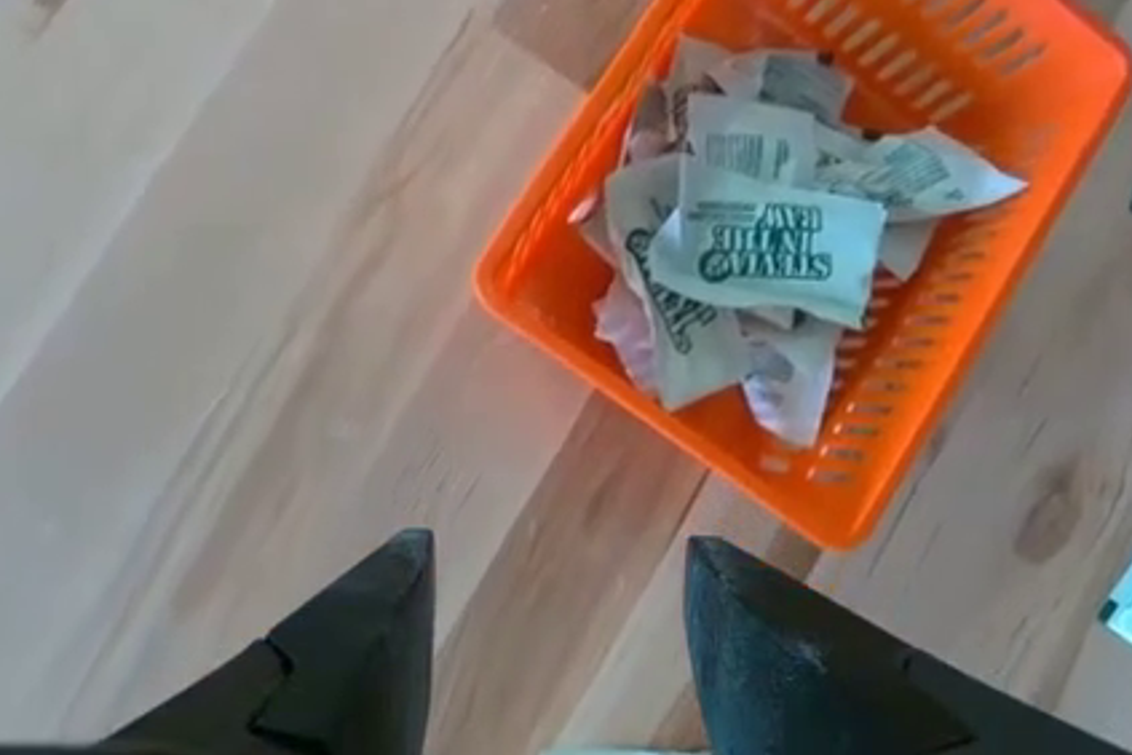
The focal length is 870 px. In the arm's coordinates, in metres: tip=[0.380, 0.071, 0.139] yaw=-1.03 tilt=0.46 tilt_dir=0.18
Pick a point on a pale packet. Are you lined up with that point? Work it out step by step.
Pale packet: pixel (774, 247)
Spot straight below the gripper: (446, 539)
Offset right in the picture ≈ 0.077 m
Offset up in the picture ≈ 0.073 m
Picture right, in the arm's axes = (cos(yaw), sin(yaw)) = (cos(-1.03), sin(-1.03)) = (0.515, -0.857)
Picture up, in the arm's axes = (-sin(yaw), cos(yaw)) = (0.857, 0.515)
Move = offset right · picture right + offset up · picture up = 0.077 · (0.515, -0.857) + 0.073 · (0.857, 0.515) = (0.102, -0.028) m
New position = tip + move = (0.380, 0.071) + (0.102, -0.028) = (0.482, 0.043) m
Length of the move = √(0.102² + (-0.028)²) = 0.106 m
Lined up (within 0.02 m)? 0.106 ≥ 0.02, so no
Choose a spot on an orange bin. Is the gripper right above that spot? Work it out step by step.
Orange bin: pixel (972, 52)
Spot straight below the gripper: (446, 539)
Offset right in the picture ≈ 0.142 m
Offset up in the picture ≈ 0.134 m
Picture right, in the arm's axes = (cos(yaw), sin(yaw)) = (cos(-1.03), sin(-1.03)) = (0.515, -0.857)
Picture up, in the arm's axes = (-sin(yaw), cos(yaw)) = (0.857, 0.515)
Move = offset right · picture right + offset up · picture up = 0.142 · (0.515, -0.857) + 0.134 · (0.857, 0.515) = (0.188, -0.053) m
New position = tip + move = (0.380, 0.071) + (0.188, -0.053) = (0.568, 0.018) m
Length of the move = √(0.188² + (-0.053)²) = 0.195 m
Lined up (within 0.02 m)? 0.195 ≥ 0.02, so no
